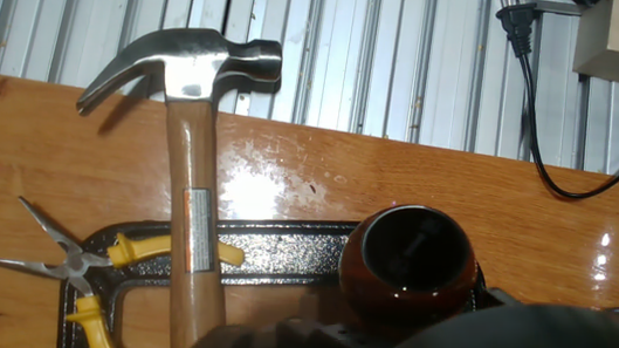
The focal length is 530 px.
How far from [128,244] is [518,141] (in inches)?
12.00

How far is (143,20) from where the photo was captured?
1.339ft

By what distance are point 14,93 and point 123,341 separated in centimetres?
19.5

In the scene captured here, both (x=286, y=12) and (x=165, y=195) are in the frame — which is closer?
(x=165, y=195)

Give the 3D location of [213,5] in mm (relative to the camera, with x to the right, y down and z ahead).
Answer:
(-75, -132, 416)

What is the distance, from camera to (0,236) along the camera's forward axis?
370 mm

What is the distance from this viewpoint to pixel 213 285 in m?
0.34

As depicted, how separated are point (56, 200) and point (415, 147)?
267 millimetres

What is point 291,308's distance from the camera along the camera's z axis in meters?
0.38

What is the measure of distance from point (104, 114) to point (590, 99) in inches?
15.05

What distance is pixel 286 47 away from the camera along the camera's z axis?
417 mm

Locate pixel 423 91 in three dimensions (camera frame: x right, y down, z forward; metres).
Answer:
(0.090, -0.065, 0.422)

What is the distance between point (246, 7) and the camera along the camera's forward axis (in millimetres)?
419

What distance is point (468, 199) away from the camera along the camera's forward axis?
0.41m

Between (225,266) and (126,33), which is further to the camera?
(126,33)

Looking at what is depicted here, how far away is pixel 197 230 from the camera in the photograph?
0.34 m

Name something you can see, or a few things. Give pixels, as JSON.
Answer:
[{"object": "dark reddish-brown round knob", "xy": [407, 261]}]
